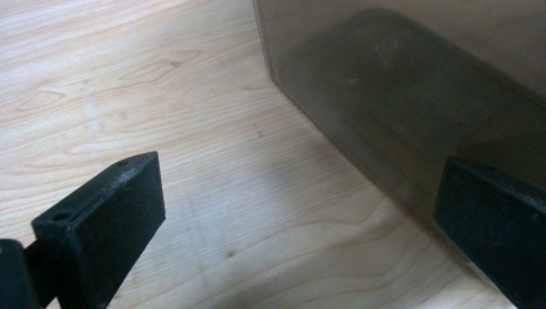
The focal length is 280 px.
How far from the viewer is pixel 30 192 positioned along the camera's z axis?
158 millimetres

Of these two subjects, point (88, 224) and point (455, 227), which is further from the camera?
point (455, 227)

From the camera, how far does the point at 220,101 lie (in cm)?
18.4

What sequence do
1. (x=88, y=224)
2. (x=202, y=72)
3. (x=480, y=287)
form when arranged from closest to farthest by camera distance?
(x=88, y=224)
(x=480, y=287)
(x=202, y=72)

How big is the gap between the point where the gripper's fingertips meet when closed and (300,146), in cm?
5.3

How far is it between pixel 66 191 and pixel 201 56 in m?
0.124

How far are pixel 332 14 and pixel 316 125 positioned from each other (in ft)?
0.272

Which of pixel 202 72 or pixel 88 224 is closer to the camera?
pixel 88 224

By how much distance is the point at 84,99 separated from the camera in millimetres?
192

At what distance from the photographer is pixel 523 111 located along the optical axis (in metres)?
0.063

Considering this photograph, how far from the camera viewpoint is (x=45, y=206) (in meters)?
0.154

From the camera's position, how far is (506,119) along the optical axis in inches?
2.62

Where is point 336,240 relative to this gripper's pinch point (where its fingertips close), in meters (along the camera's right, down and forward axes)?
(0.022, 0.034, 0.023)

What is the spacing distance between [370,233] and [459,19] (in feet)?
0.336

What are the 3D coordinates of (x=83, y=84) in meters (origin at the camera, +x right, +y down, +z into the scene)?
(-0.137, -0.051, 0.199)

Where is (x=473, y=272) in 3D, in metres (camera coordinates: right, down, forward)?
(0.092, 0.054, 0.127)

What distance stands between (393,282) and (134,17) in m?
0.269

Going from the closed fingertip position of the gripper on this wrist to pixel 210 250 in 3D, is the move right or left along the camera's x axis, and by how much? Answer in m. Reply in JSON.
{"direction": "left", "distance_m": 0.040}

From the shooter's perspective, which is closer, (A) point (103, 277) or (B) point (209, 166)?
(A) point (103, 277)

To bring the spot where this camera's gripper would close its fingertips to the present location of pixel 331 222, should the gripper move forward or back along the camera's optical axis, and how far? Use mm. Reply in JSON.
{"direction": "forward", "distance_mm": 28}

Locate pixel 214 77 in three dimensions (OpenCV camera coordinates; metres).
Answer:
(-0.041, -0.054, 0.195)

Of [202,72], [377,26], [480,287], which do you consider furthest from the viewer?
[202,72]

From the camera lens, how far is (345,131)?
14.1 centimetres

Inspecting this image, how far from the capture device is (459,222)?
3.16 inches

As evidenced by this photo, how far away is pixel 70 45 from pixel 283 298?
0.246 meters

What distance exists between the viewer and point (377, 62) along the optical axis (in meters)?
0.089

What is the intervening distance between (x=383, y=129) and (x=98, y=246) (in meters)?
0.096
